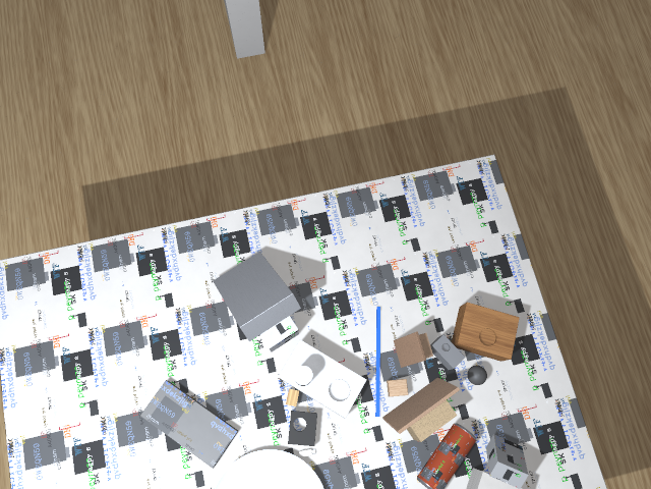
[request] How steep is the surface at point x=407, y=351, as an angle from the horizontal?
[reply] about 68°
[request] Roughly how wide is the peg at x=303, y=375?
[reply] about 4 cm
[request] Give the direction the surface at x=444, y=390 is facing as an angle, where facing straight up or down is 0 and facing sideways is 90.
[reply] about 74°
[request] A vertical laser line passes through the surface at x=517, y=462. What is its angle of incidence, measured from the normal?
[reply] about 56°
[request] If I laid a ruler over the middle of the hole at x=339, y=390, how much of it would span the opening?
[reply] about 4 cm
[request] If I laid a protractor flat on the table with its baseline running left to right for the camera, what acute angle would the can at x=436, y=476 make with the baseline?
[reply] about 52°
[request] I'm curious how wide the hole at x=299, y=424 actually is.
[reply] about 3 cm
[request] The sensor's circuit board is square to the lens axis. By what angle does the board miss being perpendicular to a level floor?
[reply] about 75°
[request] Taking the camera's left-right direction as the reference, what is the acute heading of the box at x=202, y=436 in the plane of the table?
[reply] about 34°
